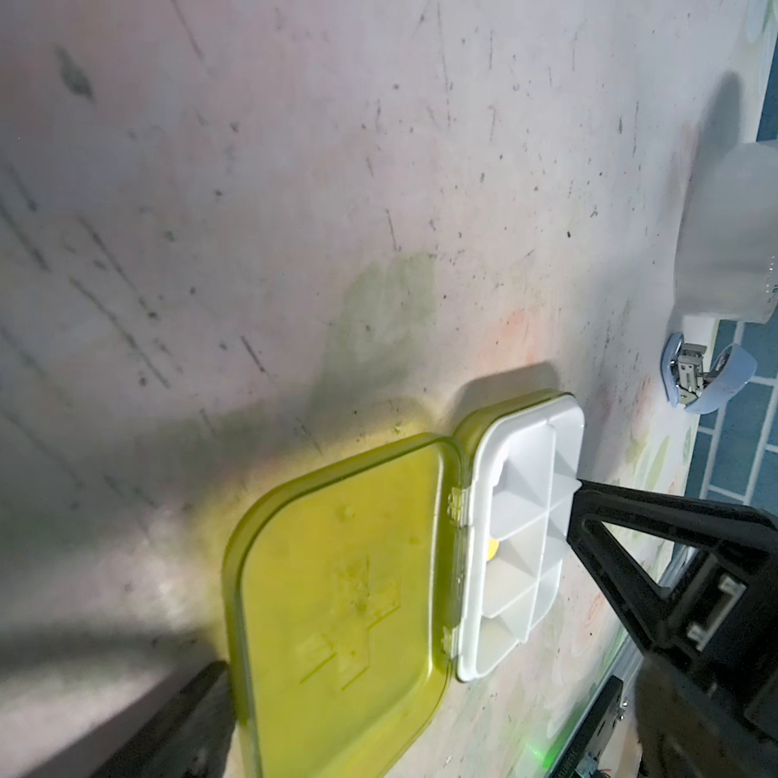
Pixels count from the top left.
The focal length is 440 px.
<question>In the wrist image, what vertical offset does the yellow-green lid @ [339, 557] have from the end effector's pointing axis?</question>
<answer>up 0.7 cm</answer>
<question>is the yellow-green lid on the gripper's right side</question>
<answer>no</answer>
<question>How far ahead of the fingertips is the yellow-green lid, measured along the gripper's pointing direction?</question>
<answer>2.3 cm</answer>
